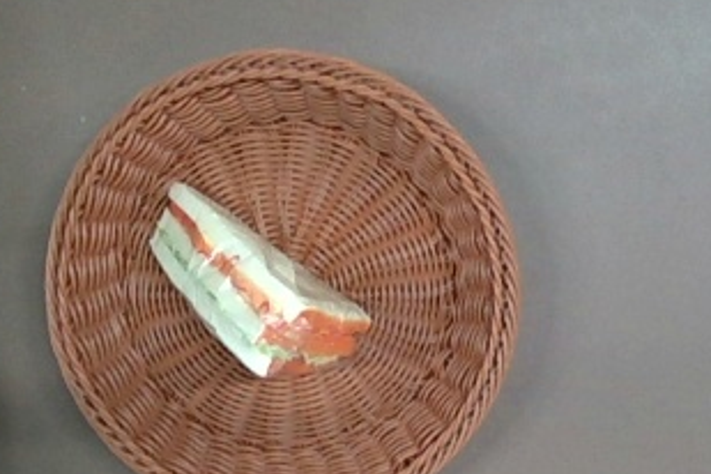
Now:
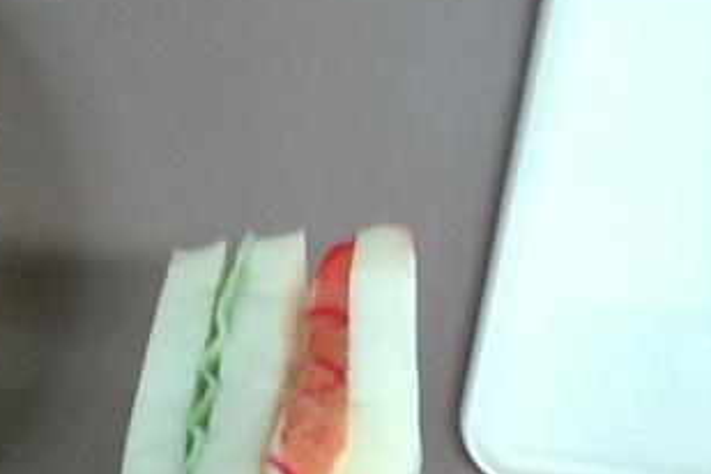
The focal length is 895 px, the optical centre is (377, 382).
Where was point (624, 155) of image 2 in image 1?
out of view
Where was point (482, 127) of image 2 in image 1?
out of view
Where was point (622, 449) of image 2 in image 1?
out of view
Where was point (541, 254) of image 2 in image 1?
out of view
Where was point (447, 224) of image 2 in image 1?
out of view
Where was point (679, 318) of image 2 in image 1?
out of view
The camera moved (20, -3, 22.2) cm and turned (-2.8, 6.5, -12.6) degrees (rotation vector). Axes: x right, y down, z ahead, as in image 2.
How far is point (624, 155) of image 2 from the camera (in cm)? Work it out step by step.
In image 1: out of view, so can't triangulate
Depth by eye ≈ 38.8 cm
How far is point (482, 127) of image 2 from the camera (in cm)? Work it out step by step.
In image 1: out of view, so can't triangulate
Depth by eye ≈ 38.4 cm
